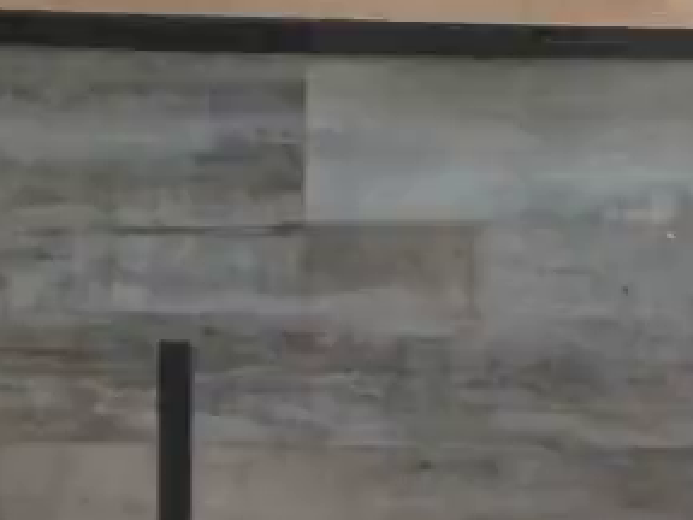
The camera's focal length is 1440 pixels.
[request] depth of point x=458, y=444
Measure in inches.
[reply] 31.4 in.
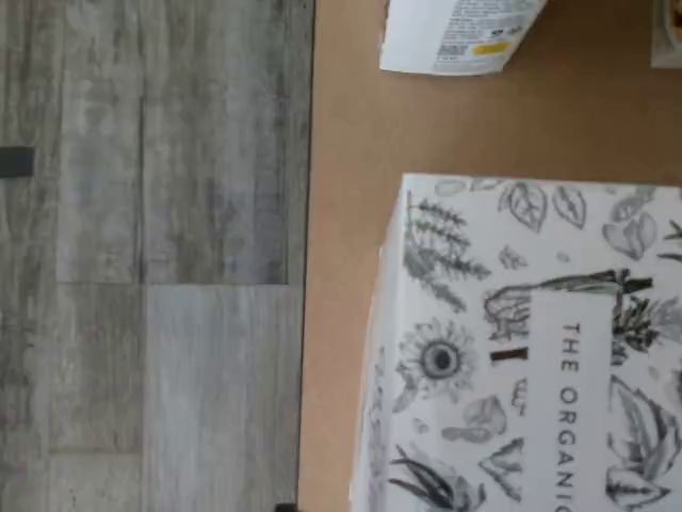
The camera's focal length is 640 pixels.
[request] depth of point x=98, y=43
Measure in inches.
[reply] 15.2 in.
